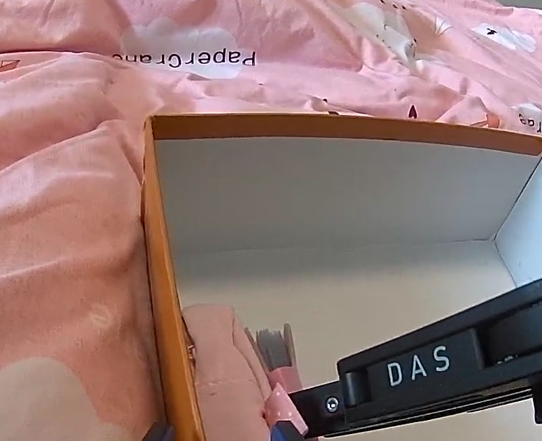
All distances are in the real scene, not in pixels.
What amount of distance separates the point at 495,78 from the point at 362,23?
244mm

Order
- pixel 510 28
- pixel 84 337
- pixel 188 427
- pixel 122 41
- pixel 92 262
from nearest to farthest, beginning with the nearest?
pixel 188 427 → pixel 84 337 → pixel 92 262 → pixel 122 41 → pixel 510 28

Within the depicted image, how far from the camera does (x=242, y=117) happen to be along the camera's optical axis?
28.5cm

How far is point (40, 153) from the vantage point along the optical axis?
30.3 centimetres

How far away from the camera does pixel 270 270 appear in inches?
14.24

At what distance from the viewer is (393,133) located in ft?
1.05

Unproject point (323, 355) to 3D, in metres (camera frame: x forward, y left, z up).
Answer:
(0.318, -0.034, -0.083)

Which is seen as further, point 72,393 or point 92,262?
point 92,262

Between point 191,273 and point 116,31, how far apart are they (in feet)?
1.26

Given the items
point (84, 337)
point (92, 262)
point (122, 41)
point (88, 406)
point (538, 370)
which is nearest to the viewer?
point (538, 370)

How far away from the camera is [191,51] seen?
62.4 cm

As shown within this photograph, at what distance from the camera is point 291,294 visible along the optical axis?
35.0 centimetres

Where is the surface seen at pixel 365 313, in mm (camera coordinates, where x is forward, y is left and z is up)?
(350, -65, -62)

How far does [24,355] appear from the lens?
183 millimetres

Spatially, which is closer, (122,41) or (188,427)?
(188,427)

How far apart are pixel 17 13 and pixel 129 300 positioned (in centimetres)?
44.5

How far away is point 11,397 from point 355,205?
0.847 ft

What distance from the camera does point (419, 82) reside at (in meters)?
0.58

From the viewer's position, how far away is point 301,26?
2.061ft

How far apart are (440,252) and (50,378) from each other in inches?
12.59

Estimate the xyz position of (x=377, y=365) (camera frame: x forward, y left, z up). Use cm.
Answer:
(13.3, -2.9, -3.7)

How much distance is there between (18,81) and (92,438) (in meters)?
0.29
